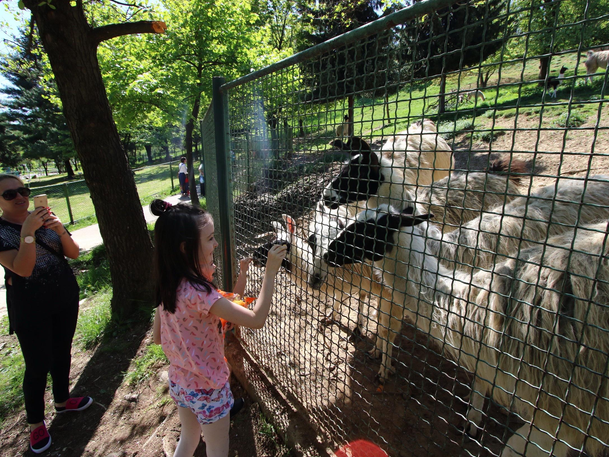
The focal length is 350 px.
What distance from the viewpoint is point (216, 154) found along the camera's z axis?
11.3 feet

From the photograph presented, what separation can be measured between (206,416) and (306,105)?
1.98 metres

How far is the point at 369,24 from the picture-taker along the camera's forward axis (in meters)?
1.56

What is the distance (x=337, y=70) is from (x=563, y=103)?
109 cm

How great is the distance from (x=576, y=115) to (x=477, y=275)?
10113mm

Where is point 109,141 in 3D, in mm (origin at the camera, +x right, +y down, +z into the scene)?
(-2666, -1190, 4800)

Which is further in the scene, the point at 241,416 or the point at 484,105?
the point at 241,416

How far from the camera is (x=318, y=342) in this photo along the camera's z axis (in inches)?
94.1

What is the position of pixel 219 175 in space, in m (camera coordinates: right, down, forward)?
(-0.85, -0.53, 3.46)

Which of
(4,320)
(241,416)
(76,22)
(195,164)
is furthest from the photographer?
(195,164)

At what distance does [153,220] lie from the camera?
1208cm

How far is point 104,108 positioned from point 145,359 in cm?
333

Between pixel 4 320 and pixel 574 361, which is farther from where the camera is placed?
pixel 4 320

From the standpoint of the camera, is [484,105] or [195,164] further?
[195,164]

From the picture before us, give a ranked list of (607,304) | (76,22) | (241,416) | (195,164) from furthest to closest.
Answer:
(195,164) > (76,22) > (241,416) > (607,304)

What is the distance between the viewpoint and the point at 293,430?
269 cm

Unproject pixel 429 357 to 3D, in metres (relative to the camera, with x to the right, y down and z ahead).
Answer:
(1.42, 1.46, 3.86)

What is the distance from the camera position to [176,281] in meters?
1.91

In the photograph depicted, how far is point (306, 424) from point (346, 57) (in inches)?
103

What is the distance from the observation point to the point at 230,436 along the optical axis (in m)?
3.03

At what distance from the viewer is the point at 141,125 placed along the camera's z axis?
18.3 metres

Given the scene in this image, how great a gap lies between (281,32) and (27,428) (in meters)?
28.6

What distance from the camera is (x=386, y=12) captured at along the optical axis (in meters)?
15.4
